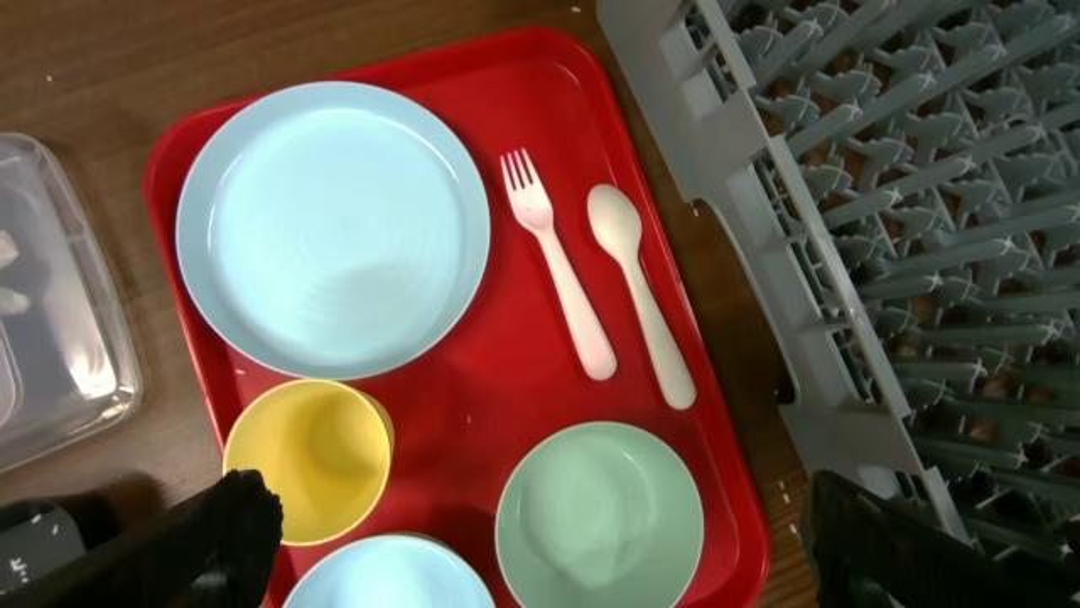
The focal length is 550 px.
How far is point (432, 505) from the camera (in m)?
0.34
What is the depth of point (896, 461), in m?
0.29
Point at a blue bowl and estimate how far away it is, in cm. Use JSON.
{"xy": [388, 575], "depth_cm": 32.9}
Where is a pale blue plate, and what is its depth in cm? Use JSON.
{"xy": [333, 228], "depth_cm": 34.7}
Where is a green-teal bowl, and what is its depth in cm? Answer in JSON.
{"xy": [599, 515], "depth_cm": 34.7}
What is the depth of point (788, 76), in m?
0.39
